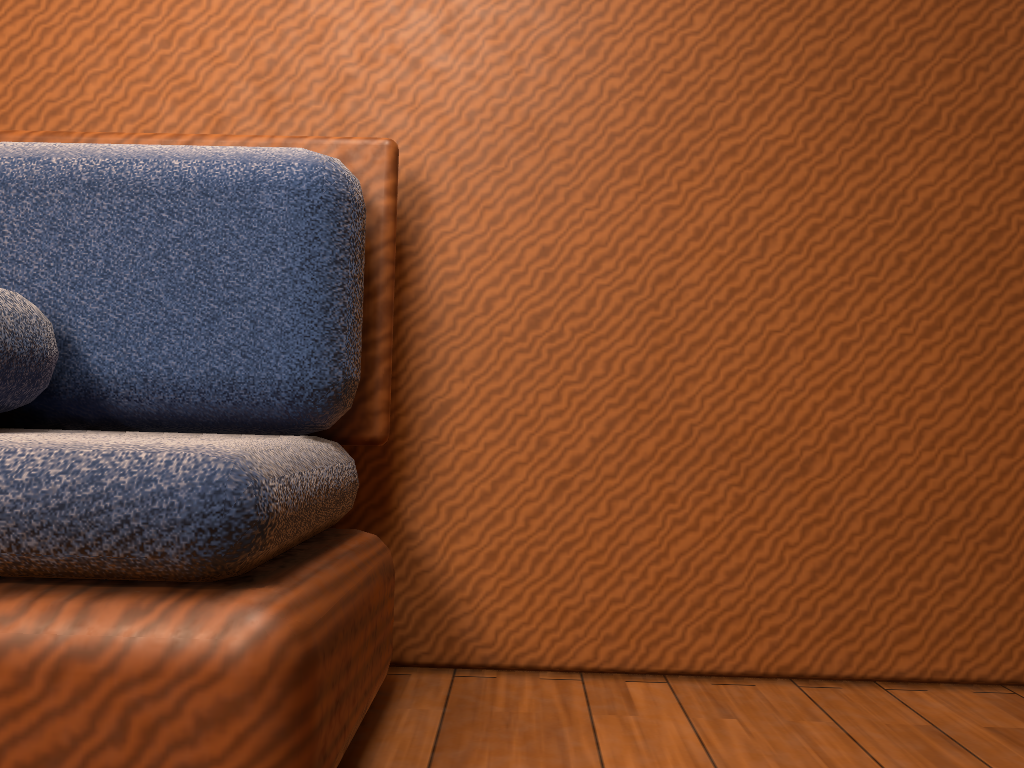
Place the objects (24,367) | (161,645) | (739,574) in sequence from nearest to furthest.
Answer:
(161,645) < (24,367) < (739,574)

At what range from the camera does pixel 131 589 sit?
92.4 cm

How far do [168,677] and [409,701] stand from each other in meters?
0.67

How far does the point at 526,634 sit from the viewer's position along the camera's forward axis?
5.280 ft

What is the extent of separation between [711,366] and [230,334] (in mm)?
983

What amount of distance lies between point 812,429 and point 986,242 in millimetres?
562

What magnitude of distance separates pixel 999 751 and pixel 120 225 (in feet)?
5.81

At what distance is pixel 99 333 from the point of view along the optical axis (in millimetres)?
1322

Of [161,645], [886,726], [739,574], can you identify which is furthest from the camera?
[739,574]

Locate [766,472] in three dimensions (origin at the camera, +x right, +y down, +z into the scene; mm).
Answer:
(550, 191, 1620)

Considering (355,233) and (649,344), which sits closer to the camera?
(355,233)

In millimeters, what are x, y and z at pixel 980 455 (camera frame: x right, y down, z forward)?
(1009, 154, 1616)

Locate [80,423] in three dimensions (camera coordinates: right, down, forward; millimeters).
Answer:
(-791, 72, 1375)

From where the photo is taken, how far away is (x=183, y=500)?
890mm

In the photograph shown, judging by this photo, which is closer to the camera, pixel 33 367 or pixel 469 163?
pixel 33 367

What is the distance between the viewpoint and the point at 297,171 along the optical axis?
1345mm

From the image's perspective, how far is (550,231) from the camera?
1.65m

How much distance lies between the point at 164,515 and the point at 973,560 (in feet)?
5.21

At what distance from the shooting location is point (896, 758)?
4.049 feet

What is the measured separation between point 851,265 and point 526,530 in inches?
36.04

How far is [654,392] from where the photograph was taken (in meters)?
1.63

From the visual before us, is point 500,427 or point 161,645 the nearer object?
point 161,645

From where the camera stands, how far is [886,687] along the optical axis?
1576 millimetres
